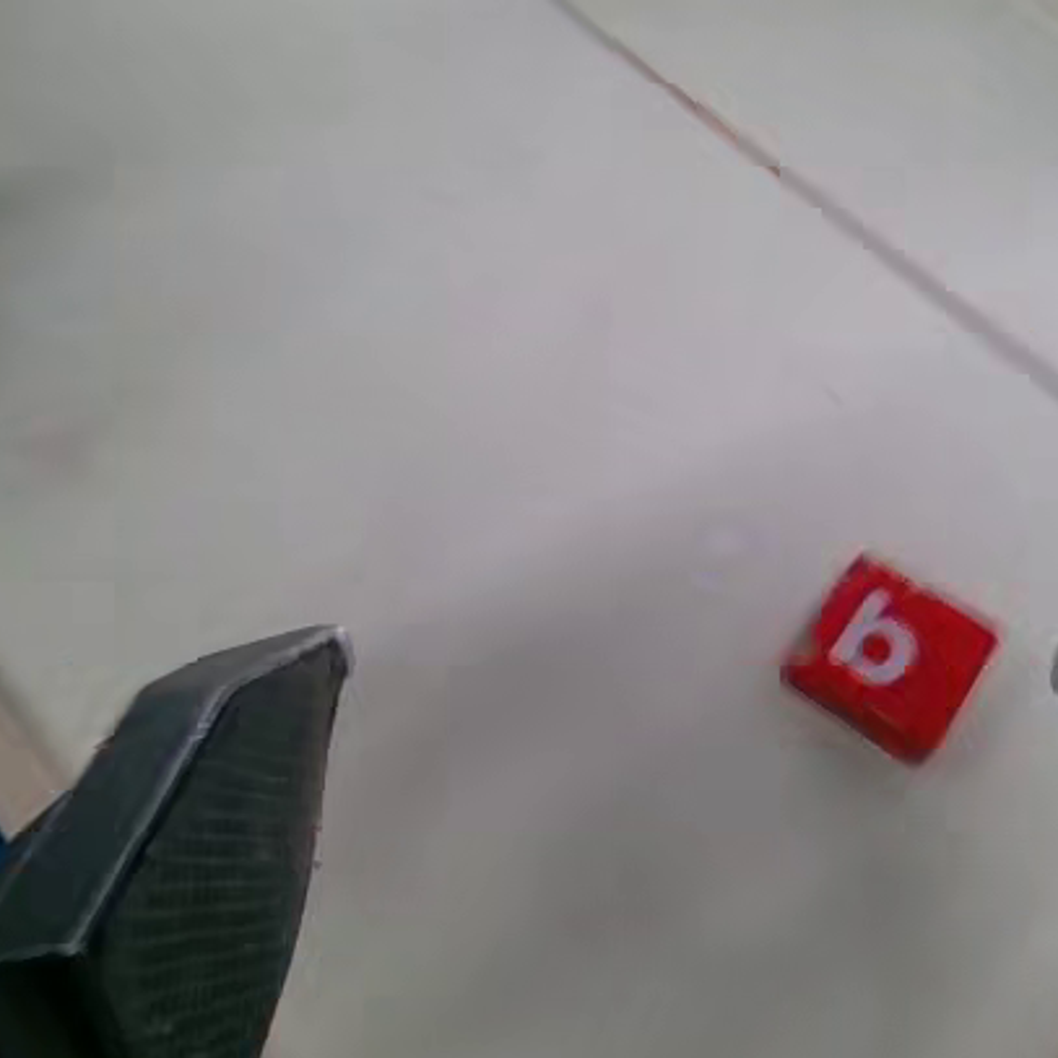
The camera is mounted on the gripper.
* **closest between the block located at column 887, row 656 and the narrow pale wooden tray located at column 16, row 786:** The narrow pale wooden tray
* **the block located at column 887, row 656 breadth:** 1.2 inches
